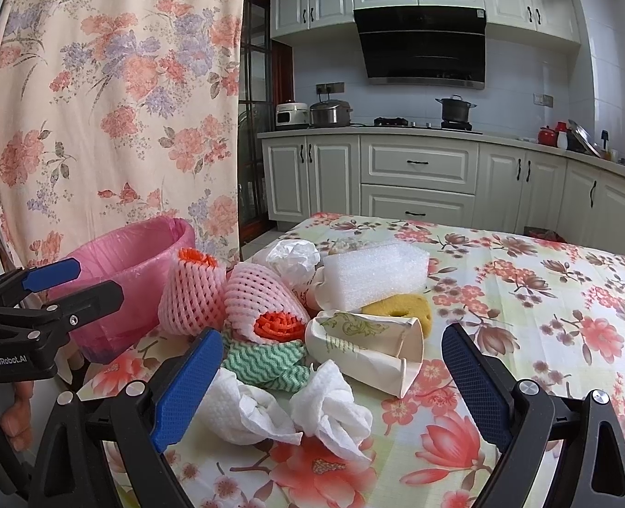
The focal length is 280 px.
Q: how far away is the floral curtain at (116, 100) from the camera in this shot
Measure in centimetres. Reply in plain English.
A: The z-distance from the camera to the floral curtain at (116, 100) is 41.1 cm.
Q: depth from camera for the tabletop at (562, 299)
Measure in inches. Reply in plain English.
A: From where the picture was taken, the tabletop at (562, 299) is about 10.6 in away.
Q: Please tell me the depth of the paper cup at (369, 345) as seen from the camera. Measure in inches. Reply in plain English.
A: The distance from the camera to the paper cup at (369, 345) is 9.2 in.
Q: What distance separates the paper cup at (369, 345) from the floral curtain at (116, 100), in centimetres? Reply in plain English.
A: As the crow flies, the paper cup at (369, 345) to the floral curtain at (116, 100) is 62.0 cm.
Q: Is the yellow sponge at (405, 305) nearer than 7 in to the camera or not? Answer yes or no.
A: No.
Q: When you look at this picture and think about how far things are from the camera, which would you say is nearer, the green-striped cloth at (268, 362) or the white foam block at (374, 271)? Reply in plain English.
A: Between the green-striped cloth at (268, 362) and the white foam block at (374, 271), the one closer to the camera is the green-striped cloth.
